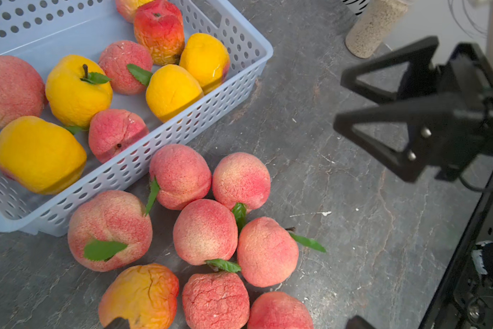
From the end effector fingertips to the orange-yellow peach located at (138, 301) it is 14.1 centimetres.
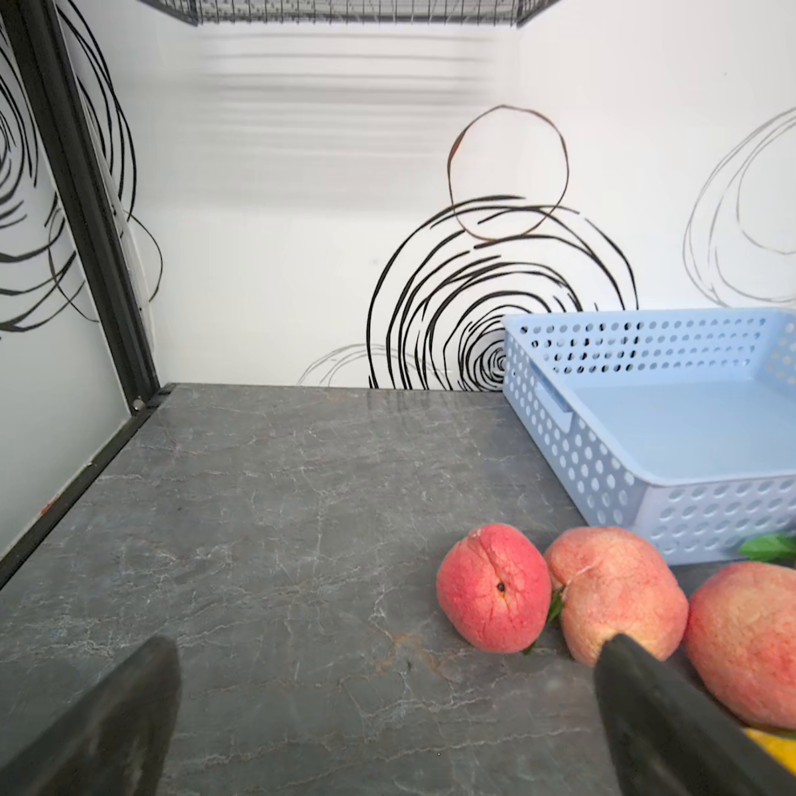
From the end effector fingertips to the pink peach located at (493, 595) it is 15.8 centimetres.
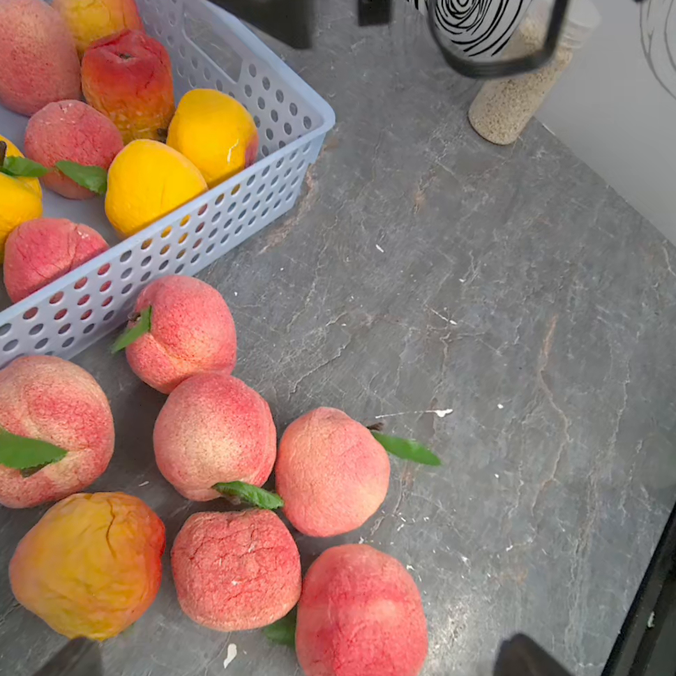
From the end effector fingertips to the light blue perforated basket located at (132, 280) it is 24.9 centimetres.
